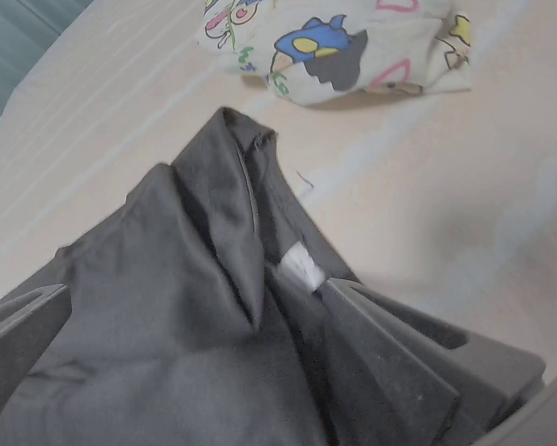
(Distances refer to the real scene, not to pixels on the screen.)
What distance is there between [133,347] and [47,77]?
85.0 centimetres

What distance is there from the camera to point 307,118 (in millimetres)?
164

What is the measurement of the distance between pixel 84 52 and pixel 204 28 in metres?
0.490

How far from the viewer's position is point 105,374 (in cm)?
13.8

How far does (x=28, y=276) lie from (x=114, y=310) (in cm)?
18.7

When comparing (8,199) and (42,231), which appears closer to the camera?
(42,231)

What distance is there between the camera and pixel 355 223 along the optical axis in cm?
13.8

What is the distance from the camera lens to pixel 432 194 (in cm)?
12.7

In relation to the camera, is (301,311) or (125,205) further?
(125,205)

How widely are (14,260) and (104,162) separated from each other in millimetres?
203

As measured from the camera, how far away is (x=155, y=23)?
12.03 inches

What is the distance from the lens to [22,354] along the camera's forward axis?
0.174 ft

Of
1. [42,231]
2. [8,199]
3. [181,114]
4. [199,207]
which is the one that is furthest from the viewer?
[8,199]

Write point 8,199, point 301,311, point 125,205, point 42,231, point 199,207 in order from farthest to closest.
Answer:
1. point 8,199
2. point 42,231
3. point 125,205
4. point 199,207
5. point 301,311

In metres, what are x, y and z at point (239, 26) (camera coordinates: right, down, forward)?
(-0.020, -0.135, 0.163)

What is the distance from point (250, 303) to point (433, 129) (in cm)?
12.0

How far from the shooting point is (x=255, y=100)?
7.26 inches

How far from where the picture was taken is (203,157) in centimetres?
16.3

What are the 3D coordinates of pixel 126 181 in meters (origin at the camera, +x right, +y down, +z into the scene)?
(-0.127, -0.031, 0.210)

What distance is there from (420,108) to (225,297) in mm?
135

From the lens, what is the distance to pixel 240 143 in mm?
161

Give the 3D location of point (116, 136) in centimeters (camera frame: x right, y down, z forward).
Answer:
(-16.3, -8.4, 24.1)

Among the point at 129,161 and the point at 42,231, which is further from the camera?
the point at 42,231
